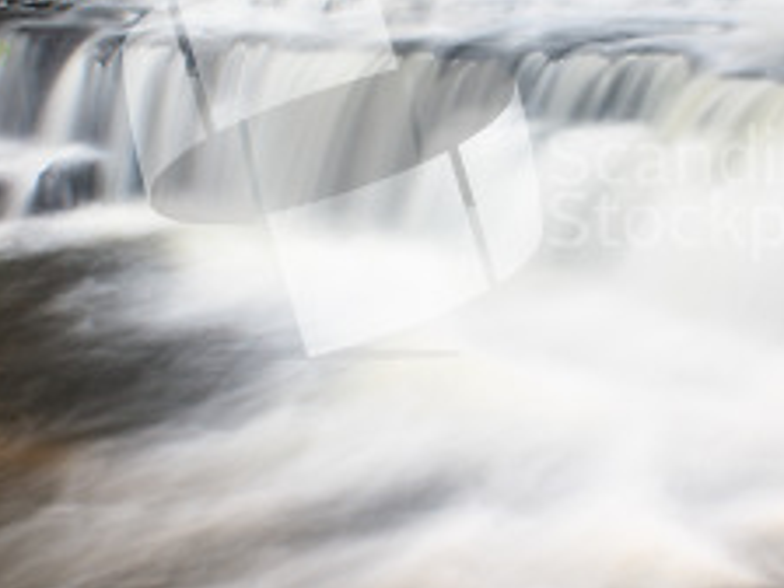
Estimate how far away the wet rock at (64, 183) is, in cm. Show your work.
Edges: (32, 190), (103, 179)
Actual size ≈ 32.4 cm
Size in the image = sqrt((103 - 32)^2 + (190 - 179)^2) = 72 px
Focal length ≈ 1110 px
Distance from the camera = focal length * actual size / size in the image = 1110 * 32.4 / 72 = 499.5 cm
